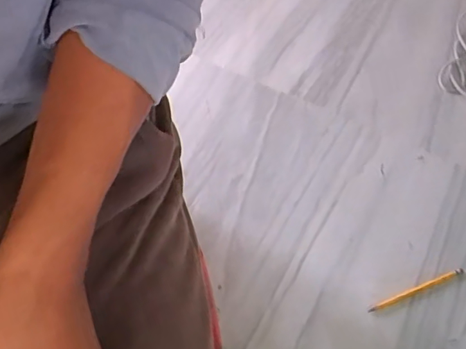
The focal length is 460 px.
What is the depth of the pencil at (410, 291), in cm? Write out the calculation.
Opposite edges: (368, 312), (463, 270)
Actual span across the view ≈ 17.2 cm
Span in pixels = √((463 − 368)² + (312 − 270)²) = 104 px
Depth = focal length × actual span / span in pixels = 460 × 17.2 / 104 = 76.1 cm
